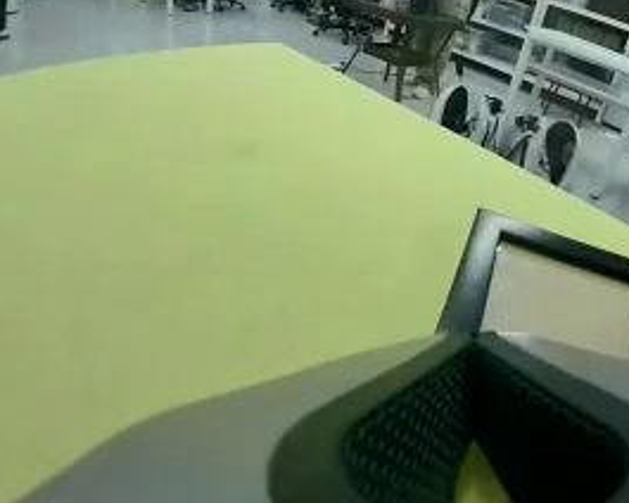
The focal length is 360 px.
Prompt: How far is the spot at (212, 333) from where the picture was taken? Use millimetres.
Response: I'd say 141mm.

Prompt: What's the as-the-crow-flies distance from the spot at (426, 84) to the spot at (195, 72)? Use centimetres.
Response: Roughly 266.1cm.

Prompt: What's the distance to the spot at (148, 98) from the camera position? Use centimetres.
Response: Its depth is about 27.6cm.

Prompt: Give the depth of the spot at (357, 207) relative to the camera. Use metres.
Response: It's roughly 0.198m from the lens.

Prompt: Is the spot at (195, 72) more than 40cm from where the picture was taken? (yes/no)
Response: No.

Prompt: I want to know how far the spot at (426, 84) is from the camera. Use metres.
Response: I'd estimate 2.524m.

